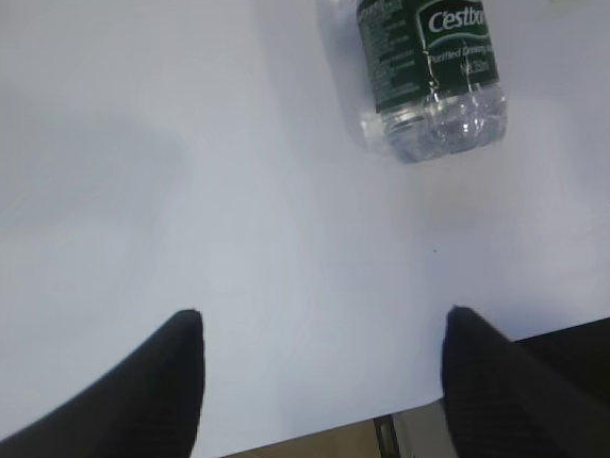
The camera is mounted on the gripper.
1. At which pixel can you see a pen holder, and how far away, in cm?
I can't find the pen holder in this picture.
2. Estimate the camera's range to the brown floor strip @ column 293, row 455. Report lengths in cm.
33.1 centimetres.
